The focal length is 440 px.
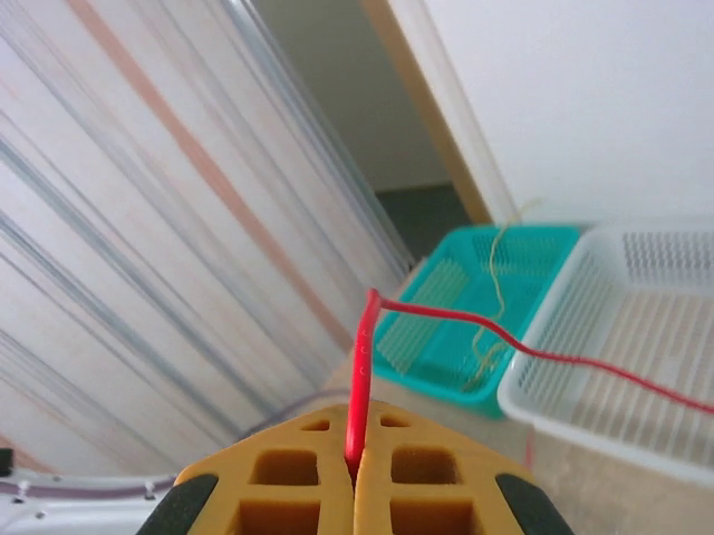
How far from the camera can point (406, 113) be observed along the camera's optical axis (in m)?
2.755

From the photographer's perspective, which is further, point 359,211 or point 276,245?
point 359,211

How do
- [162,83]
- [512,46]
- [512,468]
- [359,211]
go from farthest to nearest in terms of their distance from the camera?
1. [359,211]
2. [162,83]
3. [512,46]
4. [512,468]

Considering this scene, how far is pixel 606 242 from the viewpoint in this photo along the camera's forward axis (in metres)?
0.659

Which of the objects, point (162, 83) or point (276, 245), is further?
point (276, 245)

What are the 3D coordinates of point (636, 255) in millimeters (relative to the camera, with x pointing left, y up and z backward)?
(-418, 13, -646)

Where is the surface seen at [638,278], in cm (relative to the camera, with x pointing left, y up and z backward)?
(-43.0, -2.0, -65.9)

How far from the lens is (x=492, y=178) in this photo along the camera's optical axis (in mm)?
855

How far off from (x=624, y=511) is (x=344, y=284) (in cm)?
66.6

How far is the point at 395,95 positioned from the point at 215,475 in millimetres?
2858

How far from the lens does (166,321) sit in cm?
77.3

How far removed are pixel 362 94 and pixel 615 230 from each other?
2.468 m

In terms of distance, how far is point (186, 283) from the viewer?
0.792 metres

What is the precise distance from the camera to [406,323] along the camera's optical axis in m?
0.792

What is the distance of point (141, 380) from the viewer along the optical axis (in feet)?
2.463

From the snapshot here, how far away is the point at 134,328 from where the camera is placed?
0.741 metres

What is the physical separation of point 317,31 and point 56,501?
2.836m
